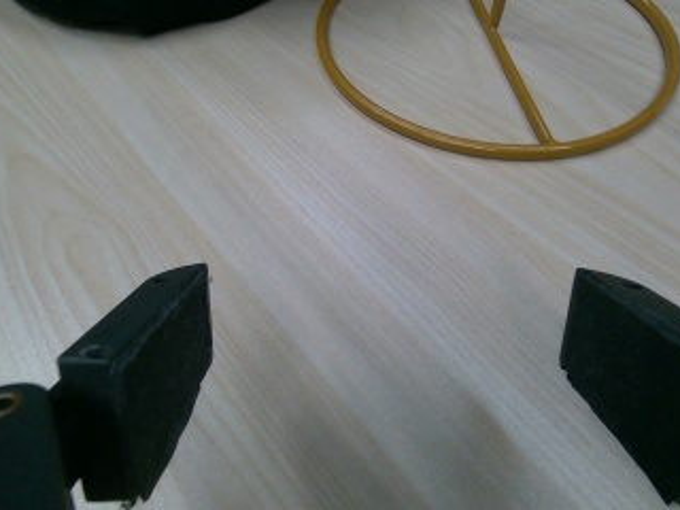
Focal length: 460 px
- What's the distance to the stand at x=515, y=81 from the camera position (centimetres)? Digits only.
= 19.5
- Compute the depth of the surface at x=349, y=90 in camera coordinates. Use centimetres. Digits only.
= 19.0
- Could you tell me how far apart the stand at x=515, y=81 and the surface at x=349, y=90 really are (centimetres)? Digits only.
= 7.1
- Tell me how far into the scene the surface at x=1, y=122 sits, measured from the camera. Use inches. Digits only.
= 7.3
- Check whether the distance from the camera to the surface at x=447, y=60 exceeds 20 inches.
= no
